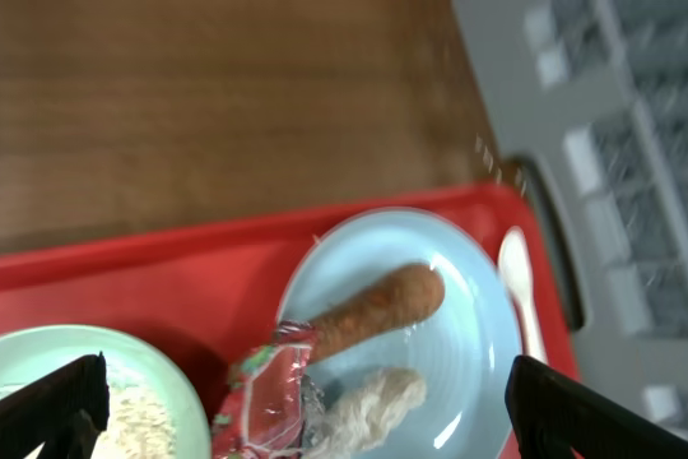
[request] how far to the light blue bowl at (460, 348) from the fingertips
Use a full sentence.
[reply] The light blue bowl at (460, 348) lies roughly 23.4cm from the fingertips.
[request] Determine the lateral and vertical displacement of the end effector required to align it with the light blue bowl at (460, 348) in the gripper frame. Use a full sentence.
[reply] Aligning the claw with the light blue bowl at (460, 348) in the gripper's frame takes 10.8cm to the right and 13.4cm down.
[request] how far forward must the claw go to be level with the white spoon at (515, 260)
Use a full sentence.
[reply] The along-axis distance from the fingertips to the white spoon at (515, 260) works out to 20.8cm.
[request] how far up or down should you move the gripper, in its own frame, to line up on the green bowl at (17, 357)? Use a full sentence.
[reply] The up/down move of the end effector in its own frame that lines it up with the green bowl at (17, 357) is 5.9cm down.
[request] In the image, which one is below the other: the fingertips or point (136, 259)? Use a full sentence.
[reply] In the image, the fingertips are below point (136, 259).
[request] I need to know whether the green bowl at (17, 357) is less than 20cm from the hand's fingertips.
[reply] Yep.
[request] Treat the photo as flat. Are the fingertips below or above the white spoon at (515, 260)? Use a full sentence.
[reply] The fingertips appear below the white spoon at (515, 260) in the photo.
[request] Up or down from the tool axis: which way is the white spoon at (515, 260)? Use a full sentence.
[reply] In gripper coordinates, pointing straight at the white spoon at (515, 260) requires the gripper to move down.
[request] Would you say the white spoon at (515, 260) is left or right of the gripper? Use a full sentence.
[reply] To line up with the white spoon at (515, 260), the gripper must shift right.
